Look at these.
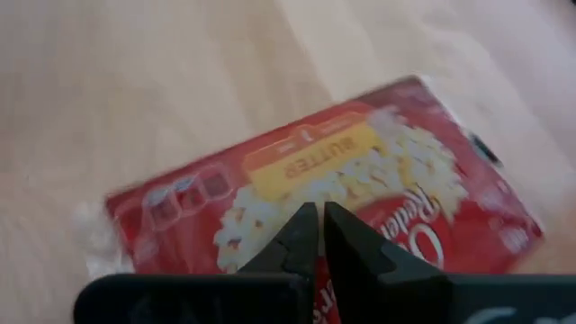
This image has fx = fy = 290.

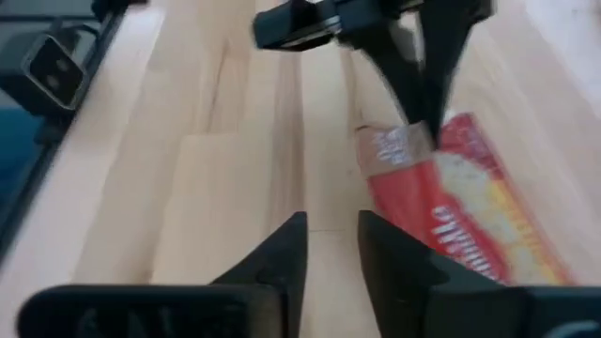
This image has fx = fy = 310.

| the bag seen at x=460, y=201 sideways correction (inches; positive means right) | 2.8 |
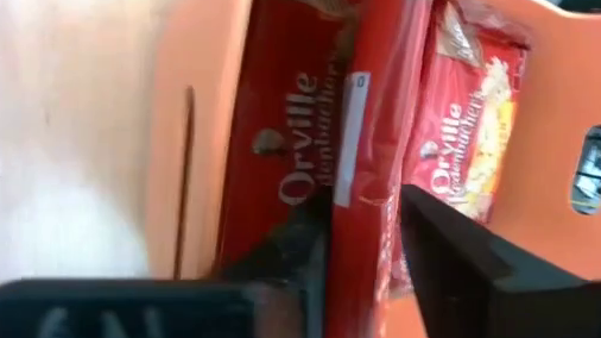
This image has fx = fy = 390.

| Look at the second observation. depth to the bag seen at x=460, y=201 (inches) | 6.2 |
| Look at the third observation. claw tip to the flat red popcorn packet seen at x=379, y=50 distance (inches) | 1.7 |
